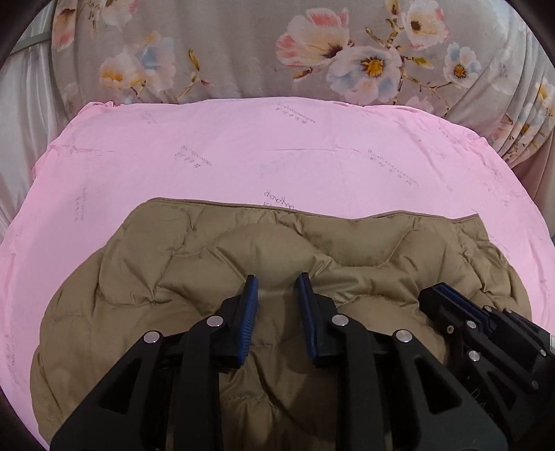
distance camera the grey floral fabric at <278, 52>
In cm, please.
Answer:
I'd estimate 39.7 centimetres.
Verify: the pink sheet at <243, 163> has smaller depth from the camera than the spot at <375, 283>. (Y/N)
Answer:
N
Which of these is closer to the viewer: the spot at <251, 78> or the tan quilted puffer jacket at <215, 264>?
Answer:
That's the tan quilted puffer jacket at <215, 264>.
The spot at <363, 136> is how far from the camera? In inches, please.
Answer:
It's roughly 15.1 inches from the lens.
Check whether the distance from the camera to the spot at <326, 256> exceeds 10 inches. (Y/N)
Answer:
N
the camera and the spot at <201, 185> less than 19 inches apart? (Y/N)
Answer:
Y
